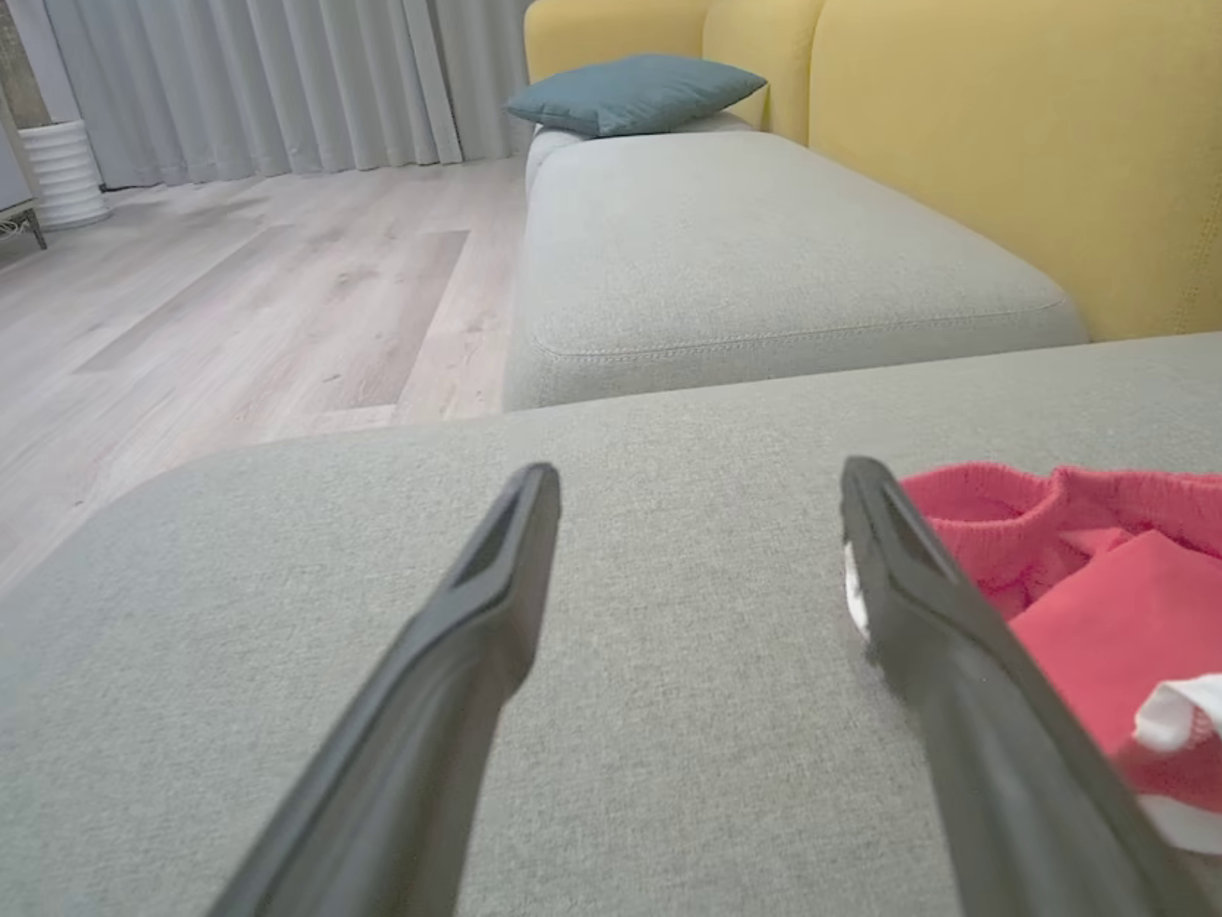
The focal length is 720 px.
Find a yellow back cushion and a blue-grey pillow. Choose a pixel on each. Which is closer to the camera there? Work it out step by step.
Yellow back cushion: at (1181, 91), depth ≈ 59.9 cm
Blue-grey pillow: at (641, 94), depth ≈ 159.4 cm
Compare the depths: 59.9 < 159.4
Closer: yellow back cushion
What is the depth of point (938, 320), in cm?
65.5
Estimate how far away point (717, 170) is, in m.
1.113
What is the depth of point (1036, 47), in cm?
78.4
